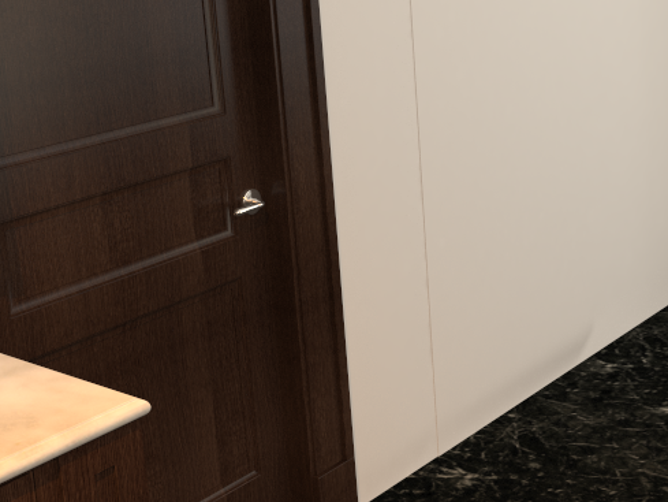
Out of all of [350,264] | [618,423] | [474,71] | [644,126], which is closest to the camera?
[350,264]

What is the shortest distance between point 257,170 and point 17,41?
75 cm

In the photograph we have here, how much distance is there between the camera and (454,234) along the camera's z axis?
11.6ft

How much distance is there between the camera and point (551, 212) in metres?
3.92

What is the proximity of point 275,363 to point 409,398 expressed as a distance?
20.2 inches

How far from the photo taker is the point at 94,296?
8.74ft

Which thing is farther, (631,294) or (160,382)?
(631,294)

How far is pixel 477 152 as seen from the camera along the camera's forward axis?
11.7 feet

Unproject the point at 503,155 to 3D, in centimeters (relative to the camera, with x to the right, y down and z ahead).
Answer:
(52, -29, 367)

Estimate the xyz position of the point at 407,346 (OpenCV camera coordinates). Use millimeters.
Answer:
(209, 268, 3430)

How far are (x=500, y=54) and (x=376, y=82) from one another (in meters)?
0.59

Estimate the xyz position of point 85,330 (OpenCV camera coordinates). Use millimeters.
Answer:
(-541, 171, 2657)

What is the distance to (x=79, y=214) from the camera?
8.60ft

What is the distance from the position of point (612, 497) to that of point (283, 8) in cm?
158

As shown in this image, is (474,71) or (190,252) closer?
(190,252)

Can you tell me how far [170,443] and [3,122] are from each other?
904 mm

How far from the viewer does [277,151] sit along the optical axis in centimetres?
294

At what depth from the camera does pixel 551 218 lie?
3929 mm

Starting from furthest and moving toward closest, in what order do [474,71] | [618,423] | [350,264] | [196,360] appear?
[618,423] > [474,71] > [350,264] > [196,360]

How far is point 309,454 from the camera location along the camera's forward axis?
316cm

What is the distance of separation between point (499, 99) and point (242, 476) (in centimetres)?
136

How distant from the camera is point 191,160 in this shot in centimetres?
282

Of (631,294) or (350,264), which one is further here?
(631,294)
